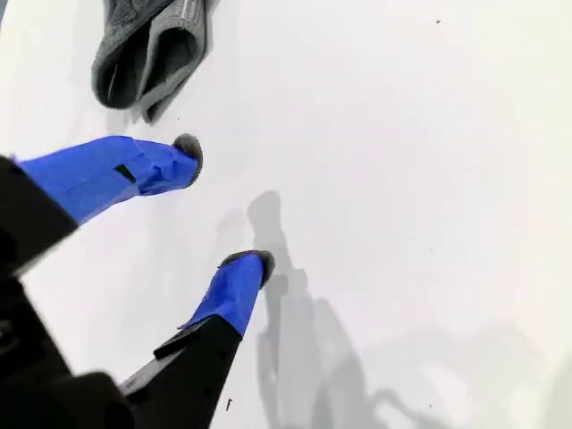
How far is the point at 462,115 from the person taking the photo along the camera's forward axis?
12.3 cm

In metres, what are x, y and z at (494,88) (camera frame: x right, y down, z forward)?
(0.060, -0.036, 0.118)

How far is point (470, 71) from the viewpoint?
12.1 centimetres

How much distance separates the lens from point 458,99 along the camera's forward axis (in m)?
0.123

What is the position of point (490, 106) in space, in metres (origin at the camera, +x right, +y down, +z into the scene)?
(0.059, -0.031, 0.118)

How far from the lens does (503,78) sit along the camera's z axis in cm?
11.7

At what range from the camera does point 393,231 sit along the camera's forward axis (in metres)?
0.134

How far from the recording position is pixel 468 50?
0.121m

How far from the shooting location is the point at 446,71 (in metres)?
0.125

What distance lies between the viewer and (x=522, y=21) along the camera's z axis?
113mm

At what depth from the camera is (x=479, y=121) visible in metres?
0.120
